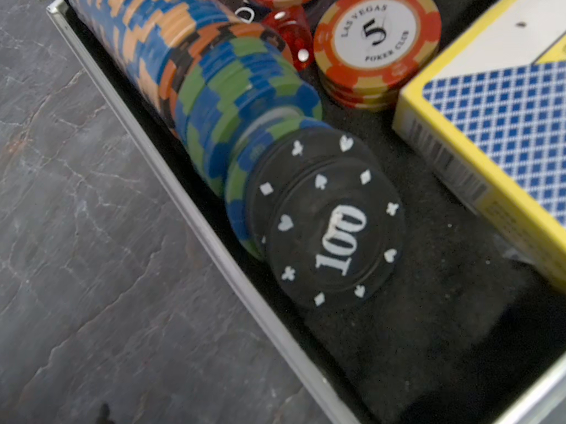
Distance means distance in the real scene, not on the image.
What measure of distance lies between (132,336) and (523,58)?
152mm

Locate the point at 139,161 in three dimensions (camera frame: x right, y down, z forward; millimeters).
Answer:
(-61, -20, 162)

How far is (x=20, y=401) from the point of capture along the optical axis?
136mm

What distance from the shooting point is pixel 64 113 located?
184 mm

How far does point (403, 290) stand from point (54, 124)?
17.4 cm

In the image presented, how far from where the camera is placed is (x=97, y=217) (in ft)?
0.515

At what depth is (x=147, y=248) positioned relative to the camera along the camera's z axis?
146mm

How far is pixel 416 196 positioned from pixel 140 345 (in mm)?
108

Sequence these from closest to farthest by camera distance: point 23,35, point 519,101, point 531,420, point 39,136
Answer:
point 531,420 → point 519,101 → point 39,136 → point 23,35

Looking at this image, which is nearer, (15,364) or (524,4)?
(524,4)

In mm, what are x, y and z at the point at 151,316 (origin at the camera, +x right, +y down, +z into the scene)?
(-48, 36, 135)

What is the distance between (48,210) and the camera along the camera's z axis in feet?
0.543

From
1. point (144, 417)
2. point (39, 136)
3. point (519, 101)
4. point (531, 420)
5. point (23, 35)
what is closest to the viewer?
point (531, 420)

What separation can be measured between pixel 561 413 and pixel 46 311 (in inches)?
6.97

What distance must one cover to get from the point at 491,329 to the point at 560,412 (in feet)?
0.084

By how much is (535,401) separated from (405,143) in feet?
0.260

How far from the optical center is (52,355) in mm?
140

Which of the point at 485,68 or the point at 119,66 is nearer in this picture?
the point at 485,68

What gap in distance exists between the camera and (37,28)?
0.213m

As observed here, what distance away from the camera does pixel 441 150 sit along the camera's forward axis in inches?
4.35

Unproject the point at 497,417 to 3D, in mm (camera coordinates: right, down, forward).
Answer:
(46, 41, 76)

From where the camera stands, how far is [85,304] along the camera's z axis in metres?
0.144

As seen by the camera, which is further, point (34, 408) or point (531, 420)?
point (34, 408)
